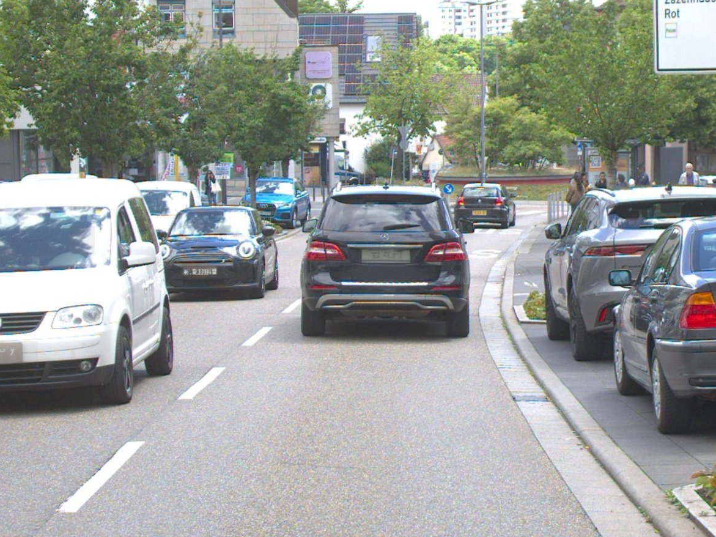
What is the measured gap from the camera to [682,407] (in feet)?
45.0

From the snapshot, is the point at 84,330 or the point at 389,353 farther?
the point at 389,353

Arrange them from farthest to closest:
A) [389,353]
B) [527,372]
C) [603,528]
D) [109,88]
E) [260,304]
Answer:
1. [109,88]
2. [260,304]
3. [389,353]
4. [527,372]
5. [603,528]

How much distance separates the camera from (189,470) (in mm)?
12307

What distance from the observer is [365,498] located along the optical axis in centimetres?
1129

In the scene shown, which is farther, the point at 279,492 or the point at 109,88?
the point at 109,88

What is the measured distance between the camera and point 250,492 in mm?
11498

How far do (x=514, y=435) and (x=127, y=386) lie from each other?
3.65 meters

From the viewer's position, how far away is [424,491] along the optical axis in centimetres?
1159

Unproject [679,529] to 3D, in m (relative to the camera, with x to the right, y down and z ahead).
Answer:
(1.56, 1.26, 10.18)

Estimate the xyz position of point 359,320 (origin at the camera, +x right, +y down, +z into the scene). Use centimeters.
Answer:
(2, 59, 2358)

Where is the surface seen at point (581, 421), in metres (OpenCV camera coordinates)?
(1.64, 1.12, 15.39)

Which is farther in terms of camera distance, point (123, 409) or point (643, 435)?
point (123, 409)

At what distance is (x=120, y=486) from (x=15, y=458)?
4.73ft

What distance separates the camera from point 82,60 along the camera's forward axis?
120 ft

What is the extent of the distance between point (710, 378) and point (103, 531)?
4.66 meters

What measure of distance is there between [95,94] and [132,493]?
26680 millimetres

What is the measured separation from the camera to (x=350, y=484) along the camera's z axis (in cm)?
1184

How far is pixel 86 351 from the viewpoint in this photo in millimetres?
16066

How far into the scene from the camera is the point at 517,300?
102 ft

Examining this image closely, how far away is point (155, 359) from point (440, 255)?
6.41m

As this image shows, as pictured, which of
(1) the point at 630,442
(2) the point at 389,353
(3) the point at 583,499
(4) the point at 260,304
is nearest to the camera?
(3) the point at 583,499

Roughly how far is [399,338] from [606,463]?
10770mm
